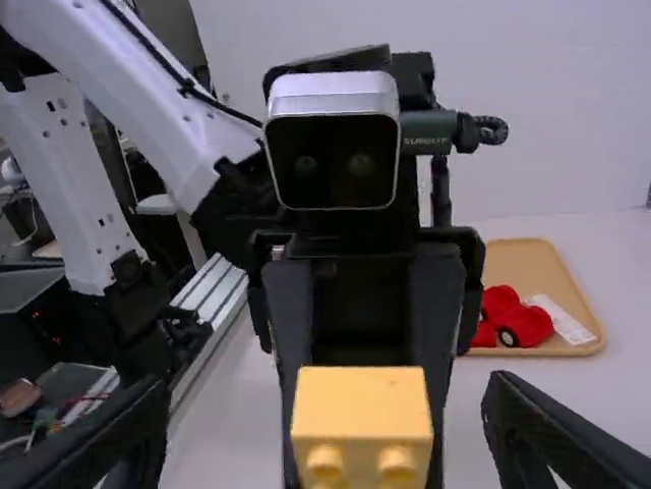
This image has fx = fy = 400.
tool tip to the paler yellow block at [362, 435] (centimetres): 1.3
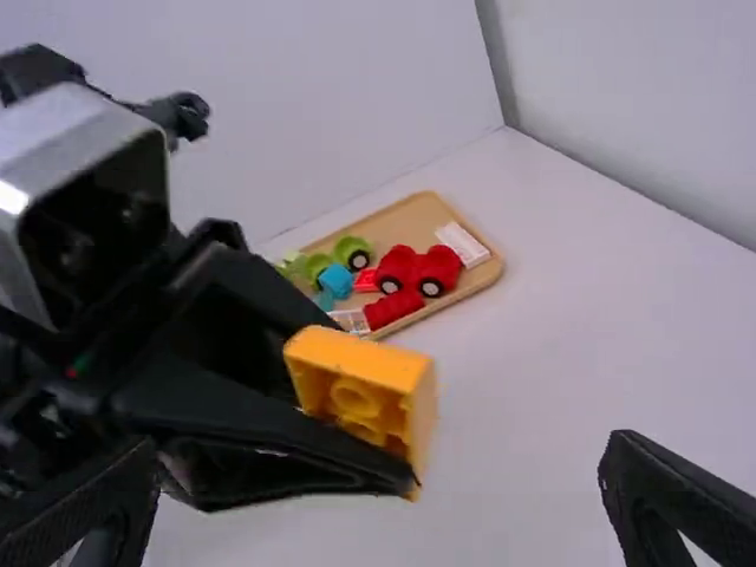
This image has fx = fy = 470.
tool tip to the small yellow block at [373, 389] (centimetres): 1.7
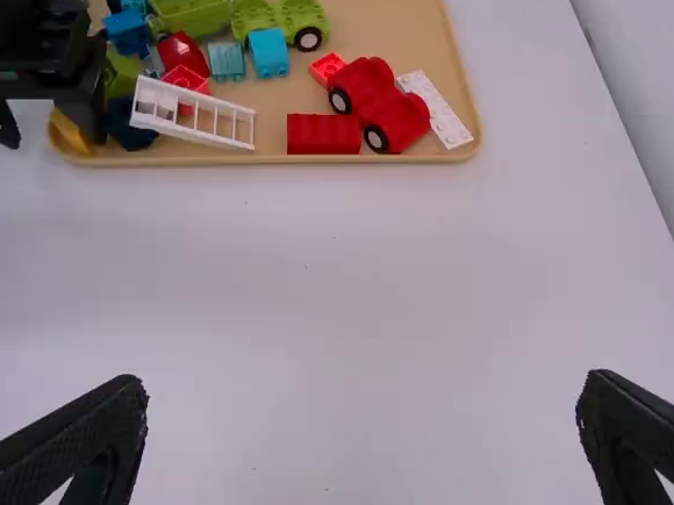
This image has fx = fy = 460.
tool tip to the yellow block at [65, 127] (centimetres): 36.0
